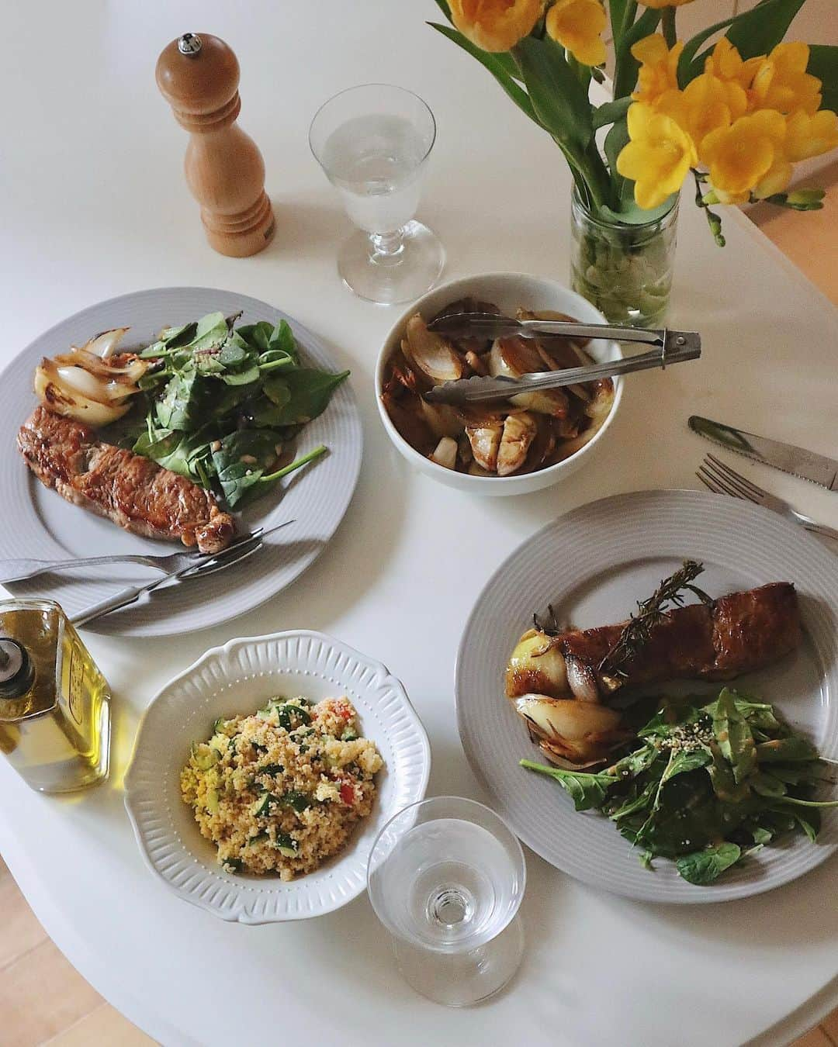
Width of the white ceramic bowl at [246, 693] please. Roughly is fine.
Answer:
Around 0.19 m
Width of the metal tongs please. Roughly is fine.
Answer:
Around 0.04 m
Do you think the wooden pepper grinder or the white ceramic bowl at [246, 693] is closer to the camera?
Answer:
The white ceramic bowl
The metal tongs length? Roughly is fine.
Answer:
Around 0.19 m
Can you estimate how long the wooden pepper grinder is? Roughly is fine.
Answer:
Around 0.17 m
